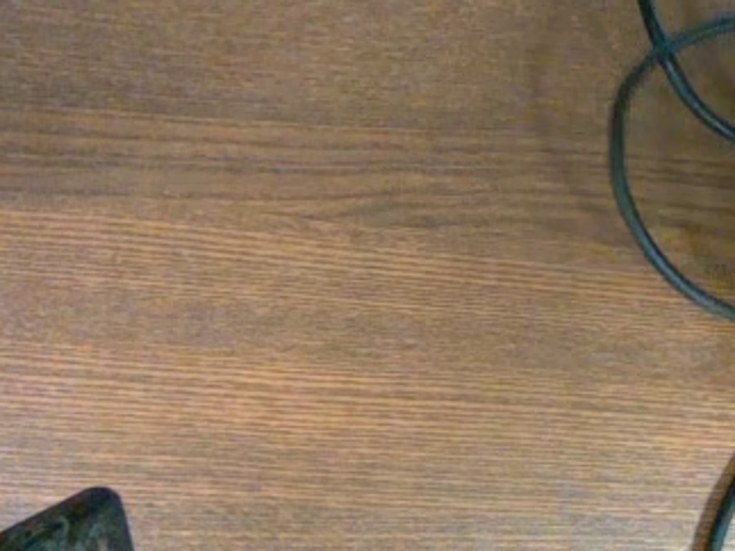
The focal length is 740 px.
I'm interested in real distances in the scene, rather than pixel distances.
The straight-line distance between the point at (620, 103) and the point at (139, 178) is 184 mm.
The image puts the point at (262, 374) at a depth of 268 mm.
Along the camera's viewing axis, the point at (533, 249) is 276 mm out.
The point at (208, 433) has a depth from the camera of 265 mm.
In this image, the depth of the point at (32, 37) is roughly 289 mm.
In this image, the depth of the point at (374, 515) is roughly 260 mm.
Seen from the camera, the point at (139, 178) lies at a depth of 280 mm.
The point at (620, 103) is at a depth of 285 mm.
